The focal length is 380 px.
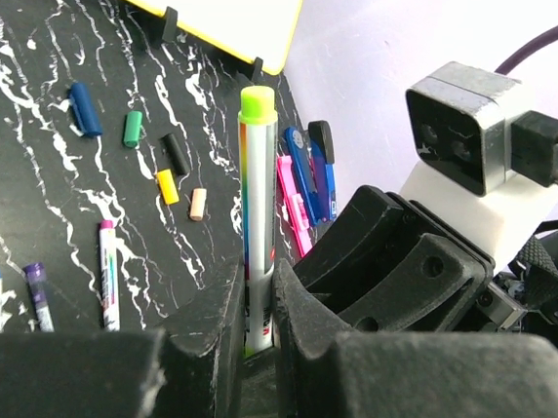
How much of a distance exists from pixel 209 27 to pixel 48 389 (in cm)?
43.7

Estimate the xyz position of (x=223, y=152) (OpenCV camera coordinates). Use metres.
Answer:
(-0.063, -0.064, 0.434)

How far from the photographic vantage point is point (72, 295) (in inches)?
10.04

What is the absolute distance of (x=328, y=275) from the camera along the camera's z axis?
0.16m

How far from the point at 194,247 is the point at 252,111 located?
0.27 meters

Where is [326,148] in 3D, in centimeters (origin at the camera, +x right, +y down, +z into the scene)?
(6.6, -8.5, 54.5)

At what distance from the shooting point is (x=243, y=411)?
0.15m

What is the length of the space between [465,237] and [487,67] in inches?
18.87

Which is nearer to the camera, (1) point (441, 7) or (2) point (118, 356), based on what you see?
(2) point (118, 356)

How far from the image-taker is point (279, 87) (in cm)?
58.5

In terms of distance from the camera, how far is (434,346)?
3.4 centimetres

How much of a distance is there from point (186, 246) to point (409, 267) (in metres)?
0.25

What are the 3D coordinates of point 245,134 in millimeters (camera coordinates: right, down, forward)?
(-10, -23, 117)

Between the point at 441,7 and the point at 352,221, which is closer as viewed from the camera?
the point at 352,221

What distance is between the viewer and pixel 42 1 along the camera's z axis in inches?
11.46

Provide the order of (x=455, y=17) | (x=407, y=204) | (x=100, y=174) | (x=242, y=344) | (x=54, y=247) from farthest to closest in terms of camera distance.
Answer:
(x=455, y=17)
(x=100, y=174)
(x=54, y=247)
(x=407, y=204)
(x=242, y=344)

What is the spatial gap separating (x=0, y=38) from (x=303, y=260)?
0.26m

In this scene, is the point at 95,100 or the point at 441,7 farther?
the point at 441,7

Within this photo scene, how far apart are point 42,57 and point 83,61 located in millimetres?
34

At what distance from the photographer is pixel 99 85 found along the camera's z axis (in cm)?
31.6

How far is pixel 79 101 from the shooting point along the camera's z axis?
287mm

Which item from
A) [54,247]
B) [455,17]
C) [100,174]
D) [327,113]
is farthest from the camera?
[327,113]

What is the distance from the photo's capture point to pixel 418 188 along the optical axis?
0.18 meters
